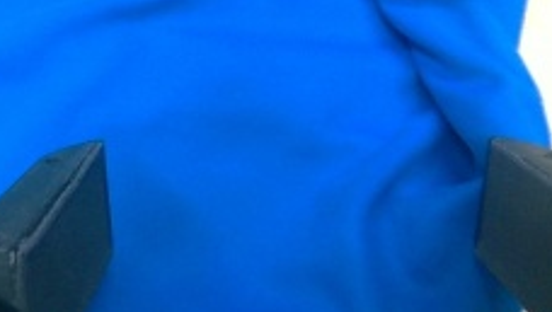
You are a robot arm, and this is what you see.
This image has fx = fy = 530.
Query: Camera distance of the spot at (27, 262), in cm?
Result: 6.3
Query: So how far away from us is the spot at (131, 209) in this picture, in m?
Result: 0.101
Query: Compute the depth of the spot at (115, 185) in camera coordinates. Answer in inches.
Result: 4.0
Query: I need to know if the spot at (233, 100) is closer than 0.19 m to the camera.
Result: Yes.
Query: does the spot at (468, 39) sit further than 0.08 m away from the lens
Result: Yes.
